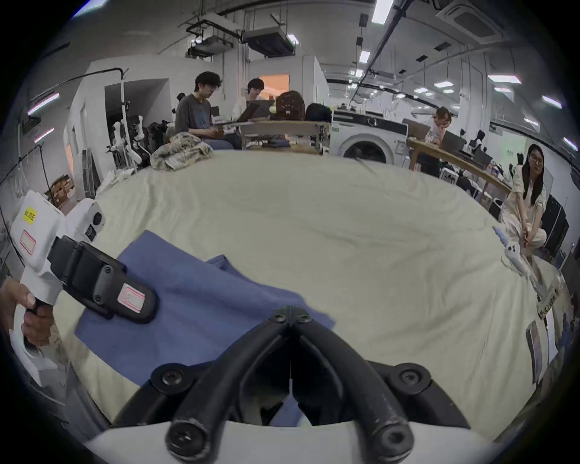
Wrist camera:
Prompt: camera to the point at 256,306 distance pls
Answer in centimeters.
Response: about 16.7 cm

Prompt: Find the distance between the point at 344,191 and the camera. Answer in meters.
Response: about 0.437 m

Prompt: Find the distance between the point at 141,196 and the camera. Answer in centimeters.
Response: about 42.7 cm

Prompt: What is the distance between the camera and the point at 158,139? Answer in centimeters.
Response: about 302.5 cm

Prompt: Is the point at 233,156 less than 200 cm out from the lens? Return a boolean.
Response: true

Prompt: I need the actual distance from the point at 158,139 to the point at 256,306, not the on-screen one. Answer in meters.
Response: about 4.908 m

